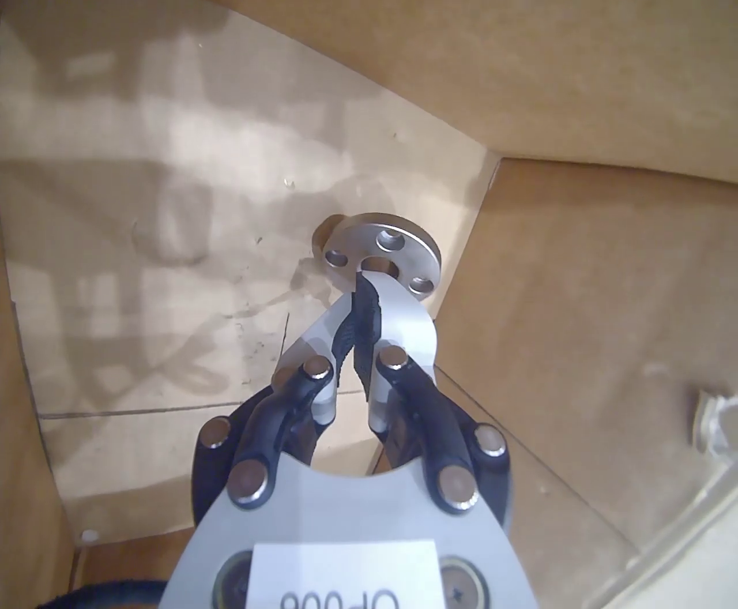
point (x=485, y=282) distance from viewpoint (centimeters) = 17
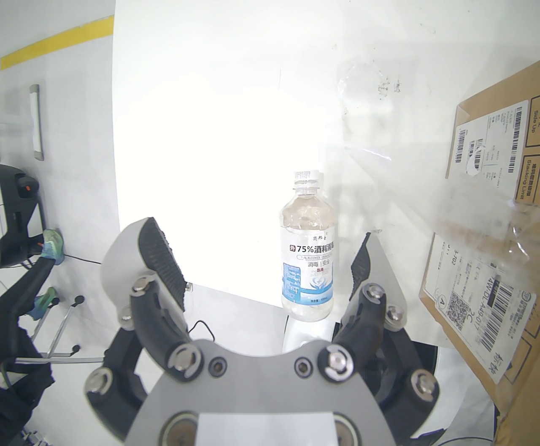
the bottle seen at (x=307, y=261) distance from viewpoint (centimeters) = 21
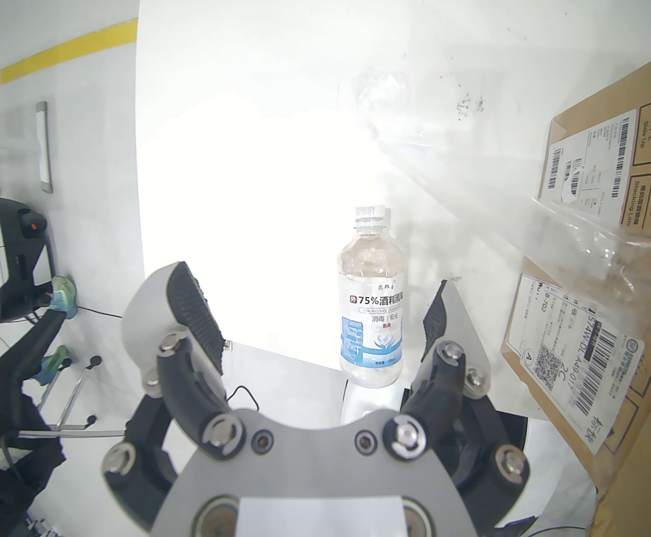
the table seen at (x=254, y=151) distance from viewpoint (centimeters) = 28
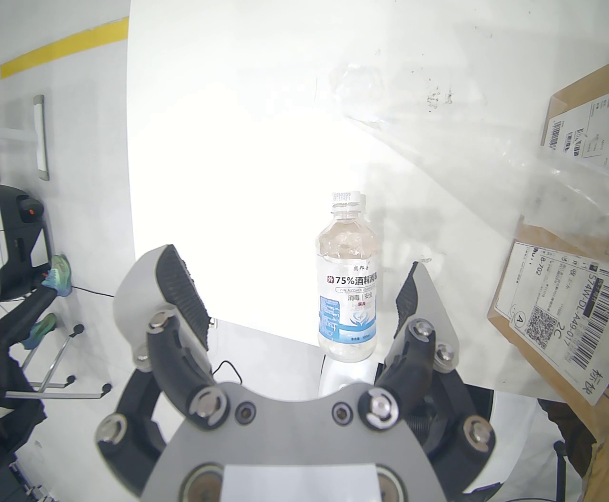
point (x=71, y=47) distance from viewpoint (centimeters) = 102
